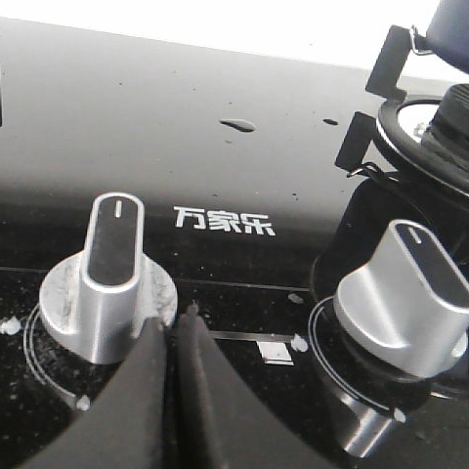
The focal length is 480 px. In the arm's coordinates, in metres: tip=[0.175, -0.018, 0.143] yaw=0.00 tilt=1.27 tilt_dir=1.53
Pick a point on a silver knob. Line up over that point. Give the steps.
Silver knob: pixel (111, 283)
Where the gripper would land: (151, 430)
Offset right in the picture ≈ -0.017 m
Offset up in the picture ≈ 0.017 m
Picture right, in the arm's axes = (cos(yaw), sin(yaw)) = (cos(0.00), sin(0.00)) = (1.000, 0.000)
Picture up, in the arm's axes = (-sin(yaw), cos(yaw)) = (0.000, 1.000)
Move = offset right × picture right + offset up × picture up = -0.017 × (1.000, 0.000) + 0.017 × (0.000, 1.000) = (-0.017, 0.017) m
Goal = tip + move = (0.175, -0.018) + (-0.017, 0.017) = (0.158, -0.001) m
Length of the move = √((-0.017)² + 0.017²) = 0.024 m
Lined up already (within 0.02 m)? 0.024 ≥ 0.02, so no
